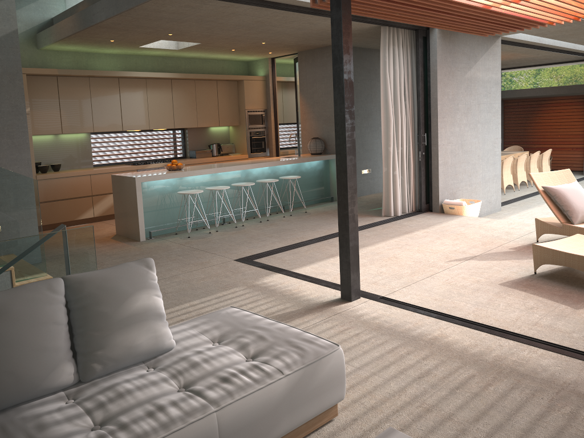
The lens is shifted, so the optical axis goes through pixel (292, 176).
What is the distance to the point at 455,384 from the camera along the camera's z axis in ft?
9.57

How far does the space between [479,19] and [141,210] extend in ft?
17.2

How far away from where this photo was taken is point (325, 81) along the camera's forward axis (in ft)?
31.8

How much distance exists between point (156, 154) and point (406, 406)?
8.32 m

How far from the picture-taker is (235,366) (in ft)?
7.87

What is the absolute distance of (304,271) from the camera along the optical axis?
5303 millimetres

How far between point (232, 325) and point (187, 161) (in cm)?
714

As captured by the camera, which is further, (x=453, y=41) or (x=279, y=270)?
(x=453, y=41)

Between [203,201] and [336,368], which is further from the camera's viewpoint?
[203,201]

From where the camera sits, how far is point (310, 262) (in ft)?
18.6

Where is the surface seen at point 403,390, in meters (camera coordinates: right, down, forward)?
(0.64, 1.22, 2.88)

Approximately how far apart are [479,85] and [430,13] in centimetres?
324

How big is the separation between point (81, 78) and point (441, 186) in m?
6.27

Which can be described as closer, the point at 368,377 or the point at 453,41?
the point at 368,377

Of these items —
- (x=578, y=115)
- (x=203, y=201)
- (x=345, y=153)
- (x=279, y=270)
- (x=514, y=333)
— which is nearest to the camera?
(x=514, y=333)

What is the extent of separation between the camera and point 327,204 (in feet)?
30.8

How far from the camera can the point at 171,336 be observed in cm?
263

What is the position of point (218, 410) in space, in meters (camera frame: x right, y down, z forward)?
(-0.30, 0.96, 2.07)

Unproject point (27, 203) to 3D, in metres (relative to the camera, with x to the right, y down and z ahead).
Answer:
(-2.50, 0.25, 4.77)

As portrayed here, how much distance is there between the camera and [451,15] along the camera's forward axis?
20.3 ft

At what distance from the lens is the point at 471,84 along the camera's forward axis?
866 cm

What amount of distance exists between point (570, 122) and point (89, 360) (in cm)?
1961

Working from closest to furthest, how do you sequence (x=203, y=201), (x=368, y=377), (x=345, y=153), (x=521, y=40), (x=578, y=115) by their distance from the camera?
(x=368, y=377) < (x=345, y=153) < (x=203, y=201) < (x=521, y=40) < (x=578, y=115)
